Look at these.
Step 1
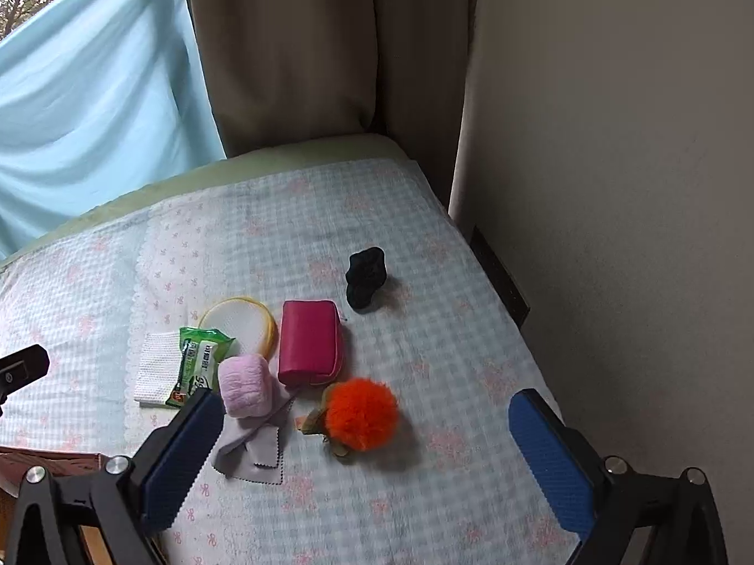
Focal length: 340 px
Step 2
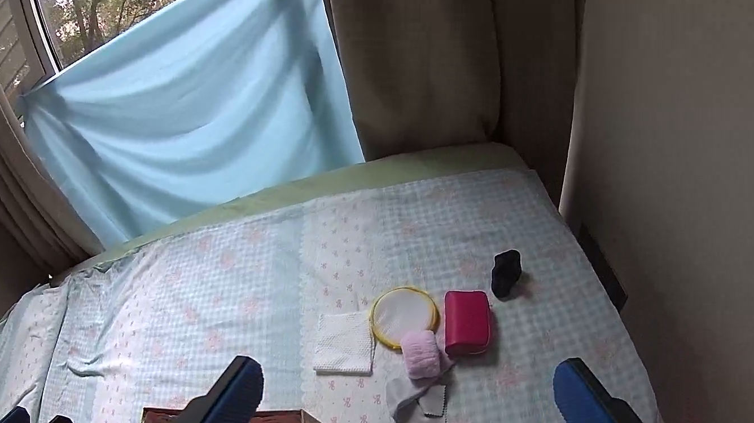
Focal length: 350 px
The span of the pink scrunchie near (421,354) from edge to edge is 2.1 inches.
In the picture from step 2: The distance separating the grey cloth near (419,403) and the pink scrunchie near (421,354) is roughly 2.9 inches.
